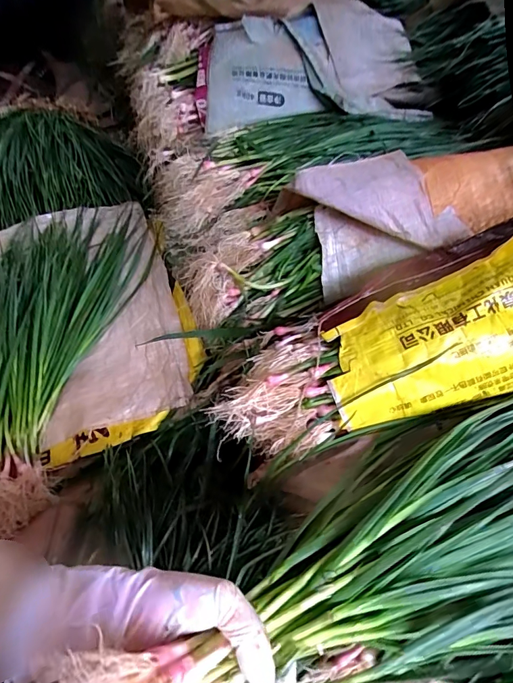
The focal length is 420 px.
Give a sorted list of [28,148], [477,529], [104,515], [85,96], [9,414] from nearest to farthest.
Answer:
1. [477,529]
2. [104,515]
3. [9,414]
4. [28,148]
5. [85,96]

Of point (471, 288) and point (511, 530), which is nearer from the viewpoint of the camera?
point (511, 530)

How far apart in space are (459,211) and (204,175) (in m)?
0.416

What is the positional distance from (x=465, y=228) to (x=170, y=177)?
49.0cm

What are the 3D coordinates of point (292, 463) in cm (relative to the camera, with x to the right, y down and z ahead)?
(4.2, 14.0, 49.3)

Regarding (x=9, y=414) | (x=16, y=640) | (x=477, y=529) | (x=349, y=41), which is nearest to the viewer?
(x=16, y=640)

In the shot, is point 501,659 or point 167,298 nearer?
point 501,659

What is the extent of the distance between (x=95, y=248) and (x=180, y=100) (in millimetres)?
342

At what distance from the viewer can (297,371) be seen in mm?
495

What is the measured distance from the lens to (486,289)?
47.0 centimetres

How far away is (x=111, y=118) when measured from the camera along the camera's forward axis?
125.8 centimetres

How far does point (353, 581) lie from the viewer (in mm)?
327

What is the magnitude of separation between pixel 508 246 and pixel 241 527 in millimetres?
457

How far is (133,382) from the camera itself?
714 mm

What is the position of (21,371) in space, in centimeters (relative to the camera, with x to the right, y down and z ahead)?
(-40.6, 5.1, 73.3)

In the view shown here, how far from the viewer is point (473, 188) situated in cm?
59.1

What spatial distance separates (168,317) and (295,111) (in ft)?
1.585

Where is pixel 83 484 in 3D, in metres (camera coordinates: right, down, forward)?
(-0.274, 0.226, 0.675)

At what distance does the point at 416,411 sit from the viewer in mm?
479

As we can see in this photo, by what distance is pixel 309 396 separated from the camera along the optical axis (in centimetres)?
48.9

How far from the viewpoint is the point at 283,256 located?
634 millimetres

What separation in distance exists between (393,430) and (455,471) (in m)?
0.079
